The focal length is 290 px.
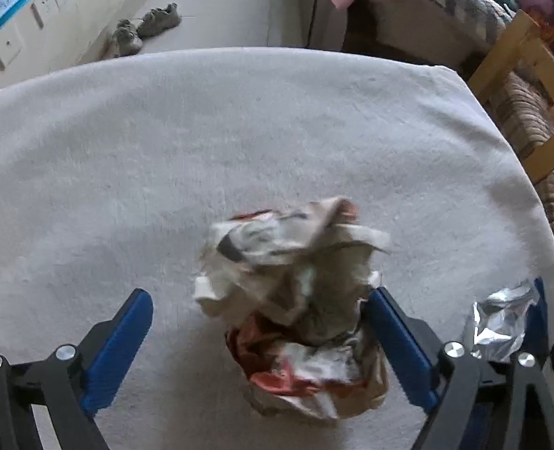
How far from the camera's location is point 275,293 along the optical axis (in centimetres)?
9.1

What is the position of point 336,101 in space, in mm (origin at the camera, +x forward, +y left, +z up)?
(187, -42, 86)

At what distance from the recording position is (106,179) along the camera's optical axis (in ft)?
0.47

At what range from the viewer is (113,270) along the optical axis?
0.13 metres

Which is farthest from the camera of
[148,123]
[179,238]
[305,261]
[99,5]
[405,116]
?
[99,5]

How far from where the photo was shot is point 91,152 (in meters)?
0.15

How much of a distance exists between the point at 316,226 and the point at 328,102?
128 millimetres

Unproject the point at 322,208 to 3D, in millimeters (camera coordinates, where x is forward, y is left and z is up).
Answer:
(96, -15, 6)

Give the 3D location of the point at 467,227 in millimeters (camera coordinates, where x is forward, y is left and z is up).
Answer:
(168, -132, -3)

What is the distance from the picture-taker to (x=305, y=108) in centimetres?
18.0

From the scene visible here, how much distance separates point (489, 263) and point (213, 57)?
251 mm

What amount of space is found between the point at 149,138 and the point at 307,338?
14.1 centimetres

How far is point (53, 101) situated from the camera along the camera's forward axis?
157 millimetres

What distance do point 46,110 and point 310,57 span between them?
21.2 centimetres

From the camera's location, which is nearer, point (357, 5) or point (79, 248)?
point (79, 248)

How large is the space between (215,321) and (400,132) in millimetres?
172

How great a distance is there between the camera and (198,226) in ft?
0.47

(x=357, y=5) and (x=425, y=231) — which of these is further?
(x=357, y=5)

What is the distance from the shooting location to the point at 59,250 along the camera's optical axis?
12.6 centimetres

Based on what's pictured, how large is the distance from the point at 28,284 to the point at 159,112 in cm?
13.4

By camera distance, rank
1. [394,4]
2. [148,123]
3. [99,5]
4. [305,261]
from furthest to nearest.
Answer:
[99,5] > [394,4] > [148,123] > [305,261]

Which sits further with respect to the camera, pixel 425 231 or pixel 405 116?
pixel 405 116

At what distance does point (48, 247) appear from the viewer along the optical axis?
125 mm
